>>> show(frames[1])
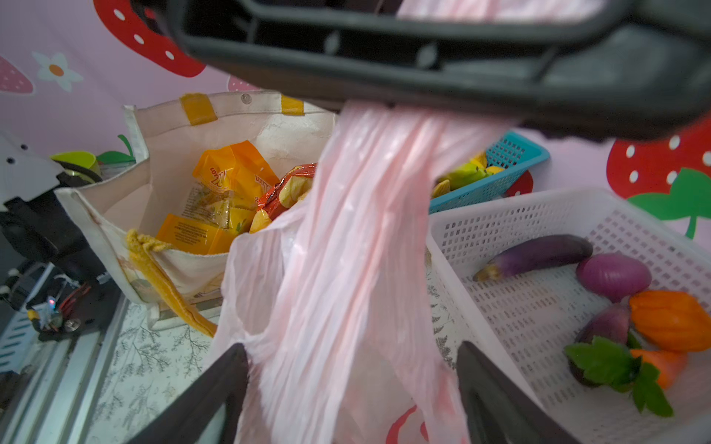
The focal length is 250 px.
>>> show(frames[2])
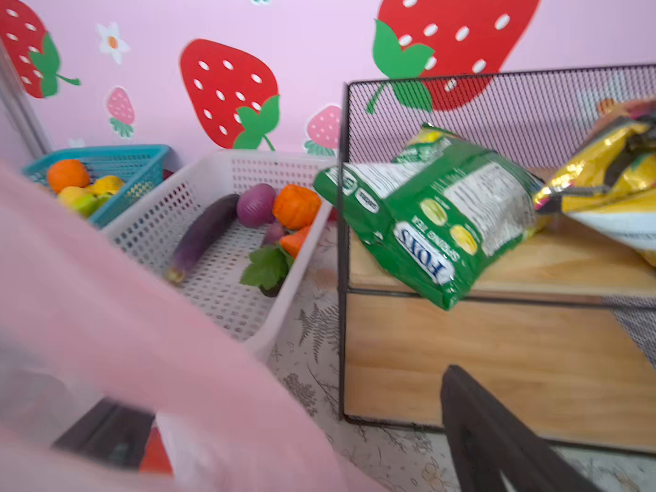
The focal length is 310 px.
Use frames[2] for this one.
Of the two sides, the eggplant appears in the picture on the left.
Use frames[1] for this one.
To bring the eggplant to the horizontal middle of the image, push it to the left.
